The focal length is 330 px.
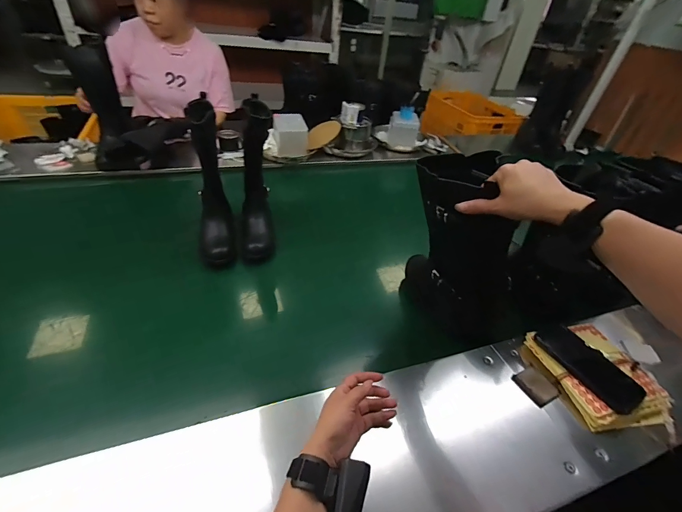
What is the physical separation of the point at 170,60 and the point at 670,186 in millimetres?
1544

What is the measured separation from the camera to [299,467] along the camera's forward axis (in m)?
0.392

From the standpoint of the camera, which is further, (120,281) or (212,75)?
(212,75)

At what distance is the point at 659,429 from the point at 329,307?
125.2cm

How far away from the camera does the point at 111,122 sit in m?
1.002

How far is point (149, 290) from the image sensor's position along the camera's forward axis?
76.4 centimetres

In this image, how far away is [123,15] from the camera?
1599 mm

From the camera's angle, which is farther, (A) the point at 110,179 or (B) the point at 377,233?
(B) the point at 377,233

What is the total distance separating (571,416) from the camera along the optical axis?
0.546 meters

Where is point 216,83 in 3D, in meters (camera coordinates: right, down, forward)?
(-0.511, -0.710, 1.361)

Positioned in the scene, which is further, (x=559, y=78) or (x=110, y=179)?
(x=559, y=78)

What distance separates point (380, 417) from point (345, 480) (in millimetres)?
120

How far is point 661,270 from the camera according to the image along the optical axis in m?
0.303

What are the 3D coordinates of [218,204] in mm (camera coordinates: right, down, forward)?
(-286, -120, 773)

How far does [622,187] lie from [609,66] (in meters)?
1.205

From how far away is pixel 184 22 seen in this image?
1172 mm

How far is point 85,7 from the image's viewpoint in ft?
6.260

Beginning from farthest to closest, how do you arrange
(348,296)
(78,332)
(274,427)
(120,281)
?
(348,296) > (274,427) > (120,281) > (78,332)

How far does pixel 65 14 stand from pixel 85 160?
122.0 centimetres

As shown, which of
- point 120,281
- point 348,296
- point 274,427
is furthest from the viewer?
point 348,296

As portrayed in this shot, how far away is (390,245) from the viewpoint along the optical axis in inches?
62.24

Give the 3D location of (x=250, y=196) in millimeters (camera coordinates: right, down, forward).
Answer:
(-215, -142, 787)

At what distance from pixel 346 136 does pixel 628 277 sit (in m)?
1.076
